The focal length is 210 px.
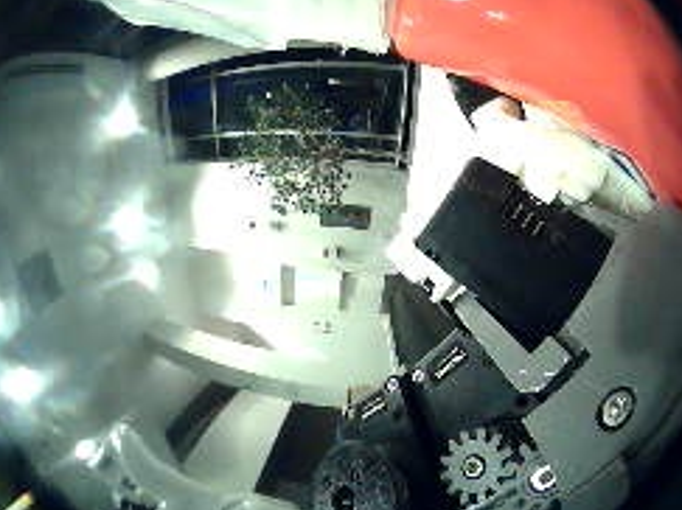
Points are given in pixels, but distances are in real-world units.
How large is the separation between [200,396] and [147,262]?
9.889 ft

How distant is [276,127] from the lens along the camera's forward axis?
1732 millimetres

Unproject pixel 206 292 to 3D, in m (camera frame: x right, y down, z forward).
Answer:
(-2.640, 0.804, 3.764)

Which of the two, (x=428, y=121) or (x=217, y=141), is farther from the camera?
(x=217, y=141)

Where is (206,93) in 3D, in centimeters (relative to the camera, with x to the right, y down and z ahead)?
(-223.0, -257.3, 246.8)

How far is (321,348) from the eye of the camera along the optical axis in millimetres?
3998

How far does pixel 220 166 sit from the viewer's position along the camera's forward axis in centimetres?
296.1

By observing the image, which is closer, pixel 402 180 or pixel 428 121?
pixel 428 121

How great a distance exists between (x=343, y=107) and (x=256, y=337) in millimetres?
4389

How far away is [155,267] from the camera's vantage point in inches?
122.69

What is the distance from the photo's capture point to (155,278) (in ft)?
10.318

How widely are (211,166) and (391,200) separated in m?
2.981

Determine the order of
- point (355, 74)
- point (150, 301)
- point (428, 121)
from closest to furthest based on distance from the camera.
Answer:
1. point (428, 121)
2. point (355, 74)
3. point (150, 301)

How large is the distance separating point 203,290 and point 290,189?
3142 millimetres

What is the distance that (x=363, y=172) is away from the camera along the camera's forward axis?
119.43 inches

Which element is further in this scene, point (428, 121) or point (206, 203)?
point (206, 203)

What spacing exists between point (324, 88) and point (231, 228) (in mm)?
2656

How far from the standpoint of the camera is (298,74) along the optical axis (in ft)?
7.821

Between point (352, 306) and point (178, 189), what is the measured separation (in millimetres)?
3769

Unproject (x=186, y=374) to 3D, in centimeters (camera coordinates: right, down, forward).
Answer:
(-317.2, 258.9, 350.1)

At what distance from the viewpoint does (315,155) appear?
1.885 m

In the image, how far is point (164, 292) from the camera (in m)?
3.401

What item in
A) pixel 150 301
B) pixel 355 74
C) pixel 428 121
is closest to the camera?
pixel 428 121
